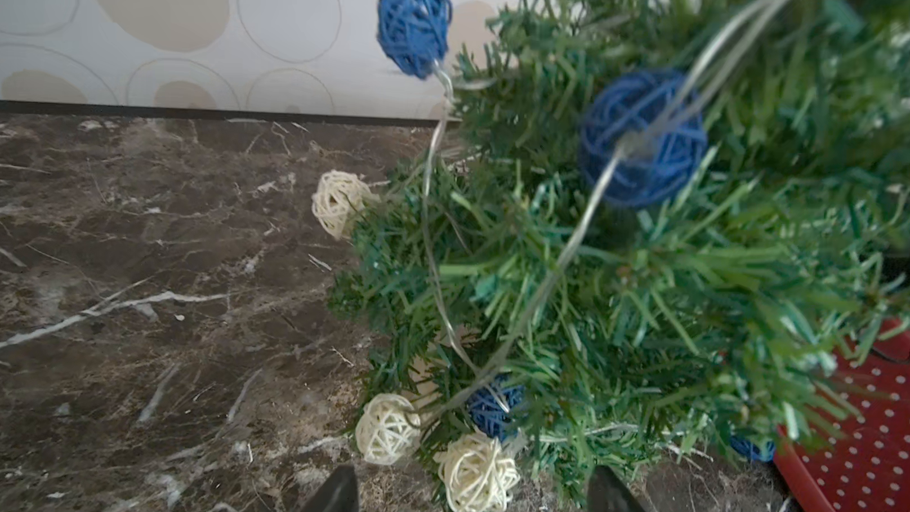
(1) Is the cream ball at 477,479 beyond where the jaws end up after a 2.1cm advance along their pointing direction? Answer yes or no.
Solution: yes
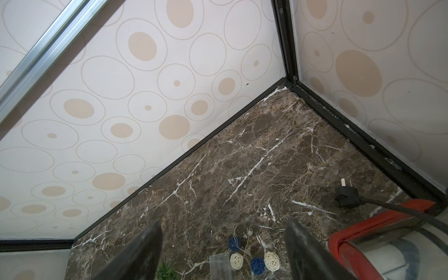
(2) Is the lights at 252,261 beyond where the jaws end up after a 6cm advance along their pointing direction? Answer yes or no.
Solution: yes
